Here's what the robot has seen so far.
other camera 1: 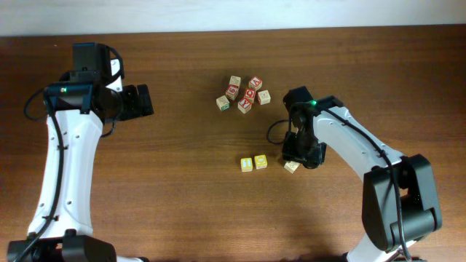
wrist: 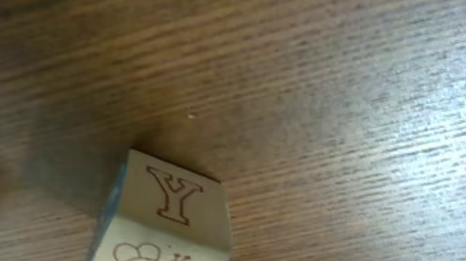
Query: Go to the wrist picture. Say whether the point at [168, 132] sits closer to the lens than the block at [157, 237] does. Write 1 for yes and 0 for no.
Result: 0
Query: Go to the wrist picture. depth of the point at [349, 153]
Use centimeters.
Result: 13.2
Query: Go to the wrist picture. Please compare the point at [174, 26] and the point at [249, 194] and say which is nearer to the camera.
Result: point at [174, 26]
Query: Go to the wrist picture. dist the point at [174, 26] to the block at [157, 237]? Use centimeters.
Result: 5.3
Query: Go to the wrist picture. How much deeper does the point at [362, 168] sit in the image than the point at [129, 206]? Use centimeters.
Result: 3.2
